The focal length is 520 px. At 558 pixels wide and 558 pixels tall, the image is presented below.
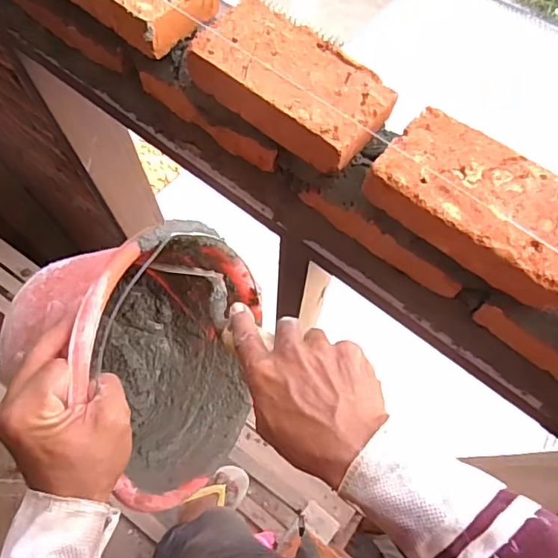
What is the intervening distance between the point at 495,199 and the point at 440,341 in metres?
0.198

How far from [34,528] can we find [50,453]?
0.157 feet

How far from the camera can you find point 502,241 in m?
0.434

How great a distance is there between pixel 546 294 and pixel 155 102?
48.5cm

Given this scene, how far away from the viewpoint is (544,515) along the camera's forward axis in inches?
12.14

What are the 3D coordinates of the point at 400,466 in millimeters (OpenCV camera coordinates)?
(74, 113, 320)

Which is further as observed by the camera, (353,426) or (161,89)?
(161,89)

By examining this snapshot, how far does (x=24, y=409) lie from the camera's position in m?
0.325

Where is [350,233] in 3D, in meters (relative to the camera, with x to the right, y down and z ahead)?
(0.077, -0.049, 0.561)

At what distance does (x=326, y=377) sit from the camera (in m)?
0.354

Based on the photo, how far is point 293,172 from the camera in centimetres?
55.3

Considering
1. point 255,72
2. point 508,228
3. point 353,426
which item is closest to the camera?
point 353,426

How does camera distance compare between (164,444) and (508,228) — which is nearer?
(508,228)

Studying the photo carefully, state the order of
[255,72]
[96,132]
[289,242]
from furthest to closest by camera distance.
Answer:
[96,132] > [289,242] > [255,72]

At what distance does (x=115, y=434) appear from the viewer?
0.345 m

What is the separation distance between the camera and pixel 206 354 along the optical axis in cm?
58.3

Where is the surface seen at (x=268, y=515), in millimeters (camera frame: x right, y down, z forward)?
(-27, 590, 1328)

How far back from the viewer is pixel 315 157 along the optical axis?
1.644 ft

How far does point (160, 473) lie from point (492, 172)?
414 millimetres

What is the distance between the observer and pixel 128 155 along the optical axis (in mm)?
1253

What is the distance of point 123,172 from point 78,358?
99.2 centimetres

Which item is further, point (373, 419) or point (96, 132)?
point (96, 132)

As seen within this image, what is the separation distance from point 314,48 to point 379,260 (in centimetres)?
22.7
